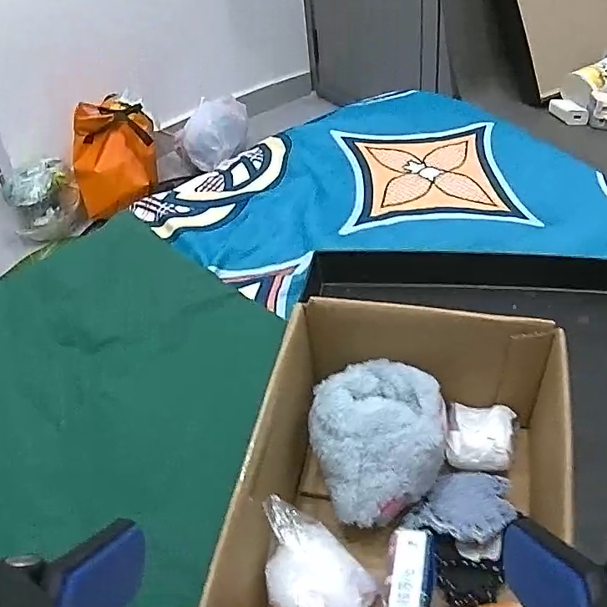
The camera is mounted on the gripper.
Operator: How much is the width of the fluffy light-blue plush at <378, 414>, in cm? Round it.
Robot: 7
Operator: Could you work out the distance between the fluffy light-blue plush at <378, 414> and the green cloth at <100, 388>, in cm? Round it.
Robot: 25
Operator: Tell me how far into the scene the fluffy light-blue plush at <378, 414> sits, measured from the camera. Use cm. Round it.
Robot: 33
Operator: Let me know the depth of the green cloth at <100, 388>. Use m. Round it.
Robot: 0.47
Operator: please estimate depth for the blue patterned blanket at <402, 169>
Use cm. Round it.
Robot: 62
